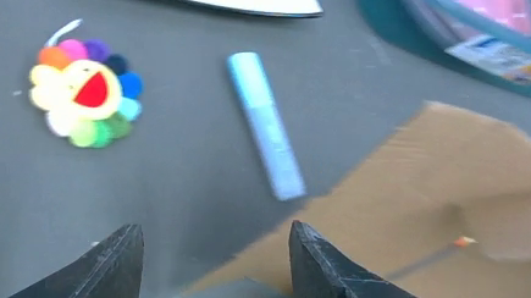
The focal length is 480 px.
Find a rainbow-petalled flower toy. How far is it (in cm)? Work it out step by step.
Pixel: (87, 90)
Edges: (29, 93), (139, 93)
Apparent span = 139 − 29 = 110 px
Real span ≈ 7.0 cm
Depth = focal length × real span / apparent span = 480 × 7.0 / 110 = 30.5 cm
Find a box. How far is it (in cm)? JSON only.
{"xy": [458, 172], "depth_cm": 20.2}
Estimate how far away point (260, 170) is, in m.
0.356
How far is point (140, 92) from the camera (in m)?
0.322
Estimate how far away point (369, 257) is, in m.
0.259
